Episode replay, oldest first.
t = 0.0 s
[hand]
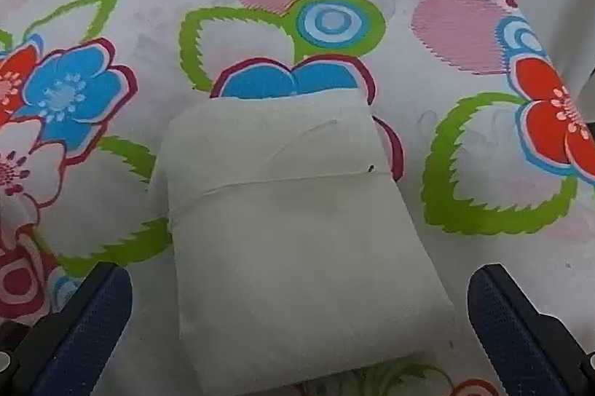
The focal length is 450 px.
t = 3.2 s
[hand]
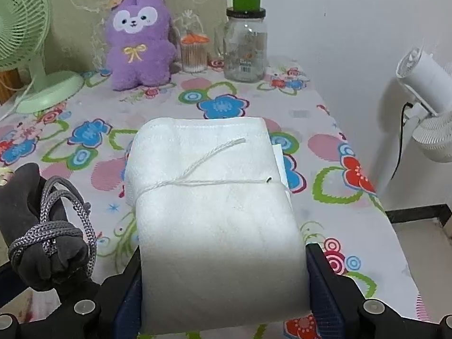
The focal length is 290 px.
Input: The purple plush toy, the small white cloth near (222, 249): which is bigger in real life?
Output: The purple plush toy.
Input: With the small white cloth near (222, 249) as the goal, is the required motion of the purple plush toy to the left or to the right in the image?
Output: Right.
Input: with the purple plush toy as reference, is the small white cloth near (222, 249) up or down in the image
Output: Down.
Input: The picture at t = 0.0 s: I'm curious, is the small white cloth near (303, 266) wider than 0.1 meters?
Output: No.
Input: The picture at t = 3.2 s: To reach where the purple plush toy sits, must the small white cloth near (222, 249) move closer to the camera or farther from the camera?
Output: Farther.
